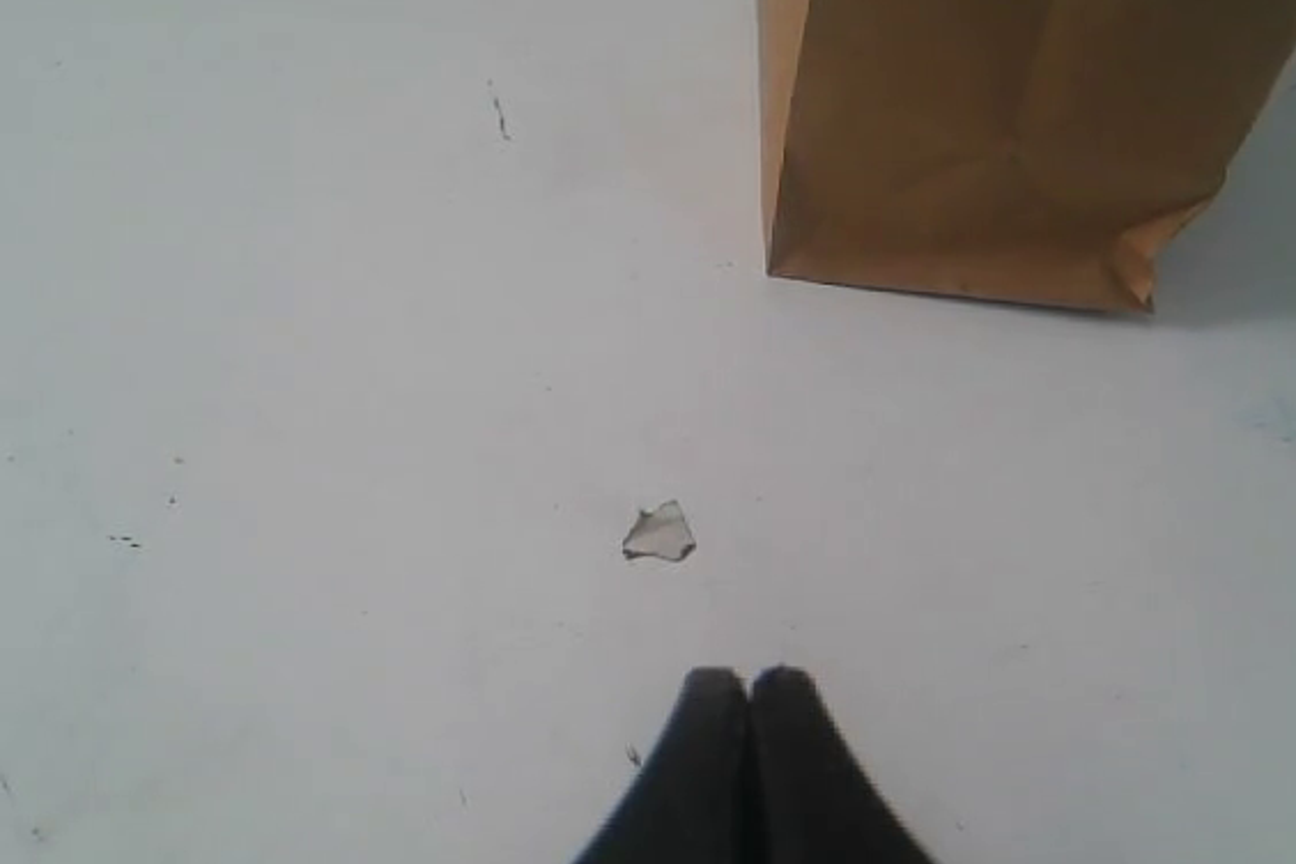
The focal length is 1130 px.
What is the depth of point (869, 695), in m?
0.31
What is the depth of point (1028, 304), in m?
0.43
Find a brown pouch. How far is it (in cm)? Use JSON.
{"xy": [998, 122], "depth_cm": 36.5}
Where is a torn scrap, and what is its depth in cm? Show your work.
Position in the image: (660, 534)
Edges: (630, 531), (690, 531)
Span in pixels = 690 − 630 = 60 px
Physical span ≈ 1.8 cm
Distance from the camera = focal length × physical span ÷ span in pixels = 1130 × 1.8 ÷ 60 = 33.9 cm
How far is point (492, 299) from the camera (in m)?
0.39
